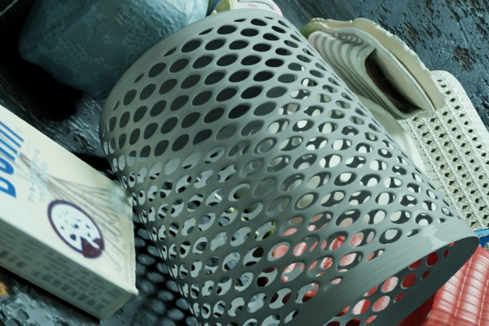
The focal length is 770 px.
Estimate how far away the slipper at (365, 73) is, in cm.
75.6
